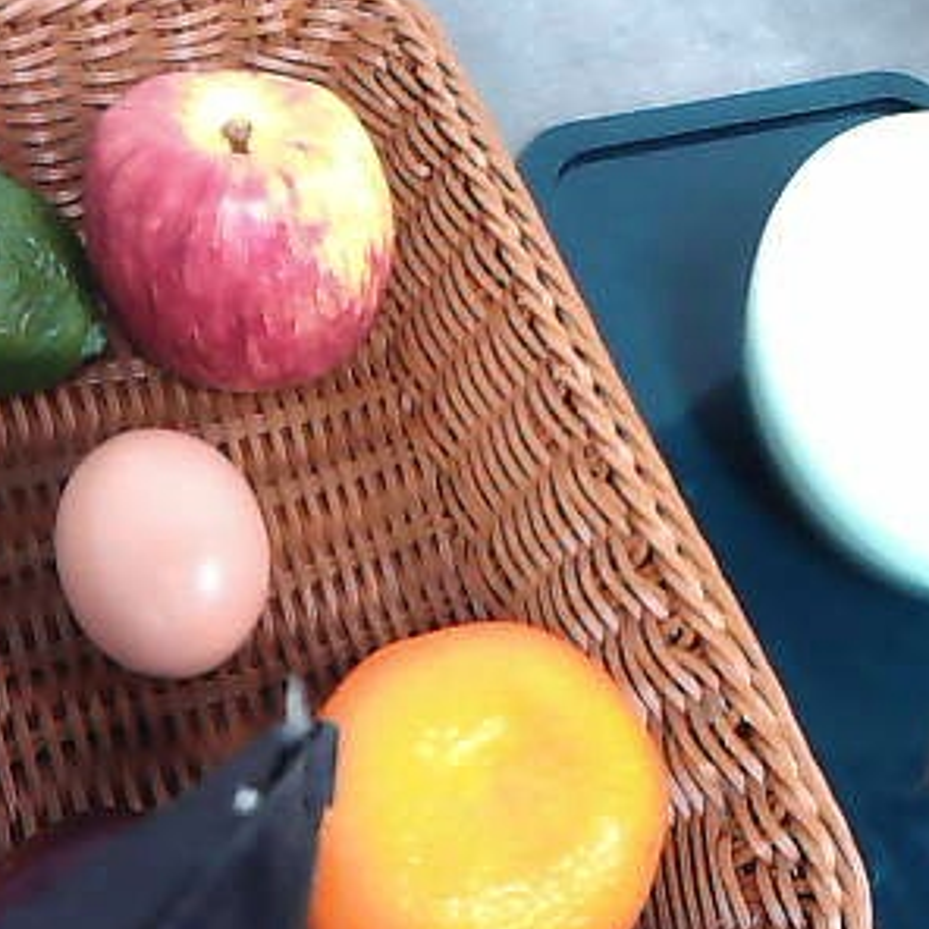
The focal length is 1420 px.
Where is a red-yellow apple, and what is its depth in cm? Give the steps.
Position in the image: (236, 186)
Endpoints: (238, 73), (238, 387)
Size in the image = 387 − 73 = 314 px
Real size ≈ 7.5 cm
Distance = focal length × real size ÷ size in the image = 1420 × 7.5 ÷ 314 = 33.9 cm
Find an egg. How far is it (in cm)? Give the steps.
Position in the image: (158, 547)
Endpoints: (161, 431), (161, 676)
Size in the image = 676 − 431 = 245 px
Real size ≈ 5.5 cm
Distance = focal length × real size ÷ size in the image = 1420 × 5.5 ÷ 245 = 31.9 cm
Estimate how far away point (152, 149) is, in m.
0.32
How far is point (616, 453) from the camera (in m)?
0.33
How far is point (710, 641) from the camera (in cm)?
30.7
